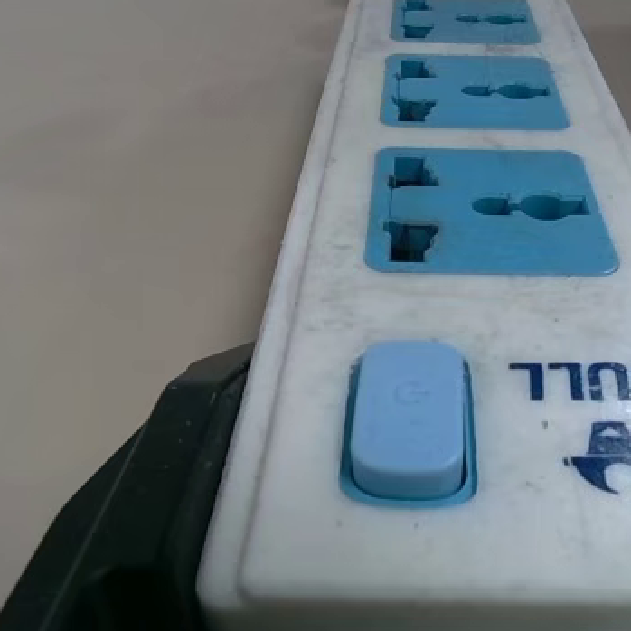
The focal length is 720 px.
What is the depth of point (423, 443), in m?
0.064
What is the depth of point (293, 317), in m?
0.081
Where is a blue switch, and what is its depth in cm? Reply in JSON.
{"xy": [407, 456], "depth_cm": 6.3}
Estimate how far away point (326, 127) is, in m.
0.123
